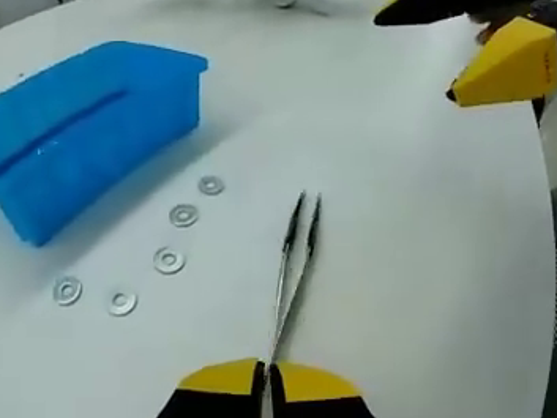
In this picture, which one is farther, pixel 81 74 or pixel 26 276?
pixel 81 74

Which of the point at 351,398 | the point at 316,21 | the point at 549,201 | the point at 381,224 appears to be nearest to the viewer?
the point at 351,398

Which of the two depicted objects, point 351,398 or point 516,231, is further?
point 516,231

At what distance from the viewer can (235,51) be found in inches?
14.44

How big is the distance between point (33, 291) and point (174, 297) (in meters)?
0.079

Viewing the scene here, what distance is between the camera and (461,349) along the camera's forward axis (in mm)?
137

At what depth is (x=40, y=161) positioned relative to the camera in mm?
129

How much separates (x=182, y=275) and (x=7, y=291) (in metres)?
0.102

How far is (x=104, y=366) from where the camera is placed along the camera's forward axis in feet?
0.388

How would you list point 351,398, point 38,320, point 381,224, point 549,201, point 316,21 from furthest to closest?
point 316,21 > point 549,201 > point 381,224 > point 38,320 > point 351,398

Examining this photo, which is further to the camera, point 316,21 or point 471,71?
point 316,21

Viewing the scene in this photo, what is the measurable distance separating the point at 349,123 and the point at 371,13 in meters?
0.541

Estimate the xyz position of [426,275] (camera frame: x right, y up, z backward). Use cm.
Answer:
(8.1, -3.7, -16.8)

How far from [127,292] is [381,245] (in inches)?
5.35

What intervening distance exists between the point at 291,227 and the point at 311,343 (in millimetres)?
65

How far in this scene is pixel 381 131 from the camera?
10.43 inches

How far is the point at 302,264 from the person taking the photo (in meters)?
0.168

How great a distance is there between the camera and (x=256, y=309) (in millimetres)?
148

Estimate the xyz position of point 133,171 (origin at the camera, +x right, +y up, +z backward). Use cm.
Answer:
(-9.5, 2.4, -20.3)

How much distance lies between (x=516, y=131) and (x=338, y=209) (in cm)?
28.2

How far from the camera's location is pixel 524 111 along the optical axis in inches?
14.37

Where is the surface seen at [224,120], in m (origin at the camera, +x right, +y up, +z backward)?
(-0.042, 0.069, -0.253)

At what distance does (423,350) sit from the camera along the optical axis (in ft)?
0.450
